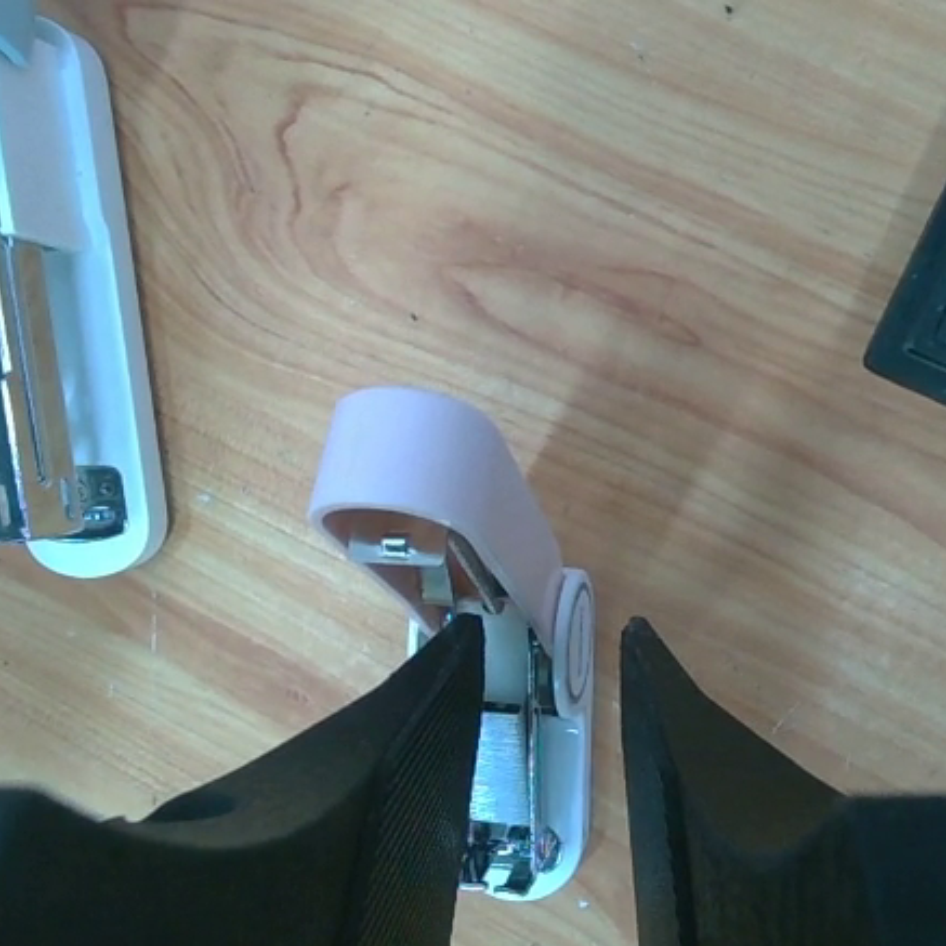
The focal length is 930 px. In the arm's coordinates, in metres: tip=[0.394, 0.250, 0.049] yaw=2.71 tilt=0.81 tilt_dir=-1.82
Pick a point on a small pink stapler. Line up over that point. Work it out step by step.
Small pink stapler: at (425, 507)
Spot straight below the gripper: (549, 635)
Gap right in the picture ≈ -0.004 m
Gap up in the picture ≈ 0.023 m
Picture right, in the arm's axes = (cos(yaw), sin(yaw)) = (cos(2.71), sin(2.71)) = (-0.908, 0.418)
Picture up, in the arm's axes = (-sin(yaw), cos(yaw)) = (-0.418, -0.908)
Move = gap right × picture right + gap up × picture up = -0.004 × (-0.908, 0.418) + 0.023 × (-0.418, -0.908) = (-0.006, -0.023) m
New position = tip + move = (0.394, 0.250) + (-0.006, -0.023) = (0.388, 0.227) m
Length of the move = √((-0.006)² + (-0.023)²) = 0.024 m
Lined up before moving (within 0.02 m)? 0.024 ≥ 0.02, so no
